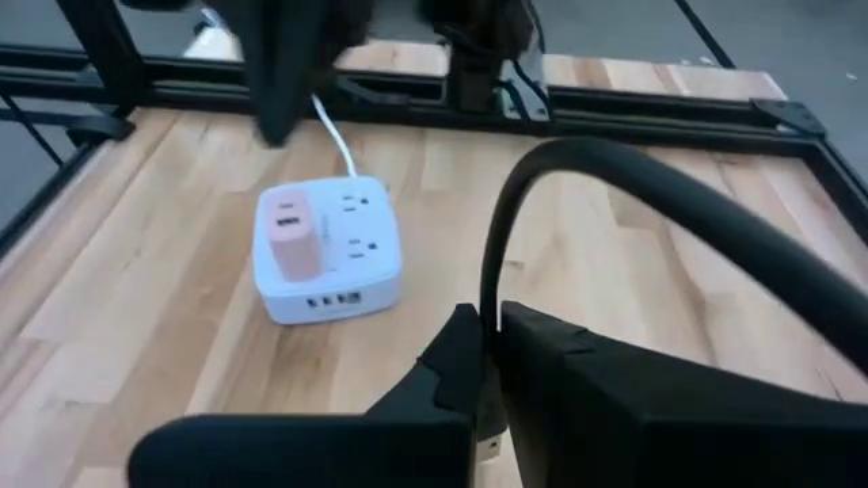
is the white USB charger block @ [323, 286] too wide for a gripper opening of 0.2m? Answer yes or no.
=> No
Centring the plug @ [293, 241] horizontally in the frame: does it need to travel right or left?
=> Right
